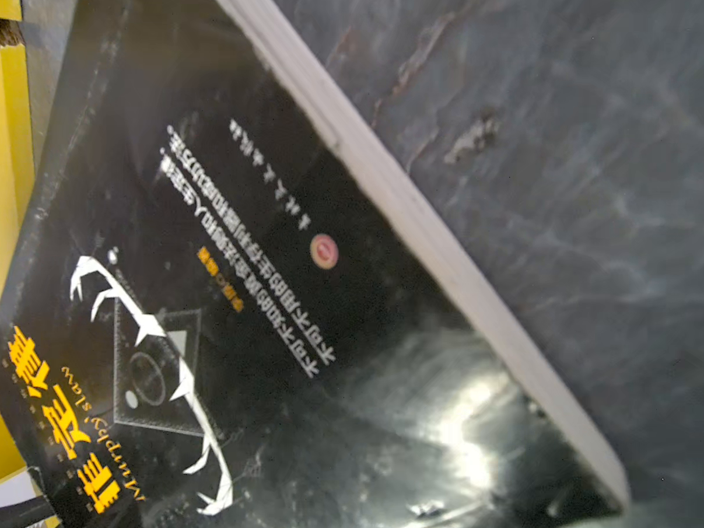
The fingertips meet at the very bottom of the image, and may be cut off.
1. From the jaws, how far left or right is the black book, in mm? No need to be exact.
left 8
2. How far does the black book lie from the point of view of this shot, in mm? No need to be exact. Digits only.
94
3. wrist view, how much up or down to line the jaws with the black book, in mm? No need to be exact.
up 32
